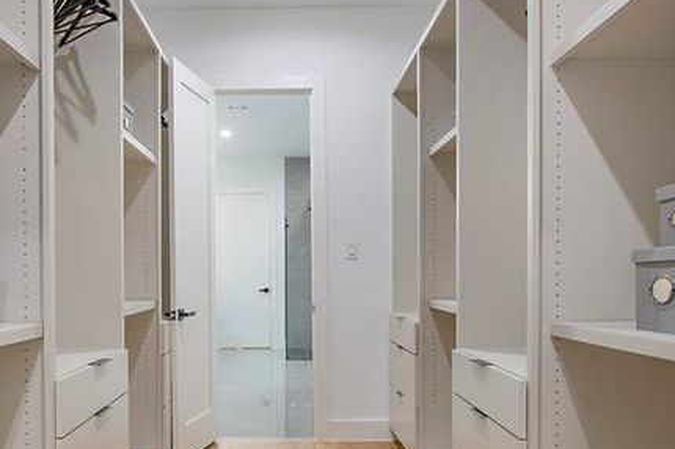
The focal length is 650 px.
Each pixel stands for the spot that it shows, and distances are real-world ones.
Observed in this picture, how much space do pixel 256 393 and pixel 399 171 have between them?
256cm

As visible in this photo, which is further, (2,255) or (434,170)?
(434,170)

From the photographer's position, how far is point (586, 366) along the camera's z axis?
1.65 meters

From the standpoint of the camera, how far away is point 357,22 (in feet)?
13.2

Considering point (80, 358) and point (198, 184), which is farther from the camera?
point (198, 184)

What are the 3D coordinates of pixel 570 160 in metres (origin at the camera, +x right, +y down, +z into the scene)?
(0.58, -0.15, 1.71)

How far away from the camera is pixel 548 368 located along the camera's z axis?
5.39 feet

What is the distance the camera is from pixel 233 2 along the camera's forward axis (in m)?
3.87

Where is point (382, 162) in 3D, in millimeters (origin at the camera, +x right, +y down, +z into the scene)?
(250, -354, 3942)

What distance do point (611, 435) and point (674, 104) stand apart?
84cm

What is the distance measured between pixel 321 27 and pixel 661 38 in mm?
2629

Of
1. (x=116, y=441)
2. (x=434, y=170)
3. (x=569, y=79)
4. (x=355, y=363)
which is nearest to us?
(x=569, y=79)

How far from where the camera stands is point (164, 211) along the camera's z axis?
320 cm

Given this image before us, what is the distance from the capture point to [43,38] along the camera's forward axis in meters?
1.60

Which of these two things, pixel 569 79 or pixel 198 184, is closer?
pixel 569 79

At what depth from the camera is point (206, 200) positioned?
3449 millimetres

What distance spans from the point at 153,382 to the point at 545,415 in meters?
1.93

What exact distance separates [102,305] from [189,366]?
1.10 meters

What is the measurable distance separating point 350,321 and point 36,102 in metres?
2.59

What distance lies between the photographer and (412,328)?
10.6 ft

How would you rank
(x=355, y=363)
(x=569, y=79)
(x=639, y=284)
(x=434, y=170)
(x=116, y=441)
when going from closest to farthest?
(x=639, y=284)
(x=569, y=79)
(x=116, y=441)
(x=434, y=170)
(x=355, y=363)

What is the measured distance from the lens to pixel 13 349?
1506 mm

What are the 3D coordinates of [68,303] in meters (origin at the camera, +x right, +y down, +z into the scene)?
(-0.91, 0.27, 2.12)
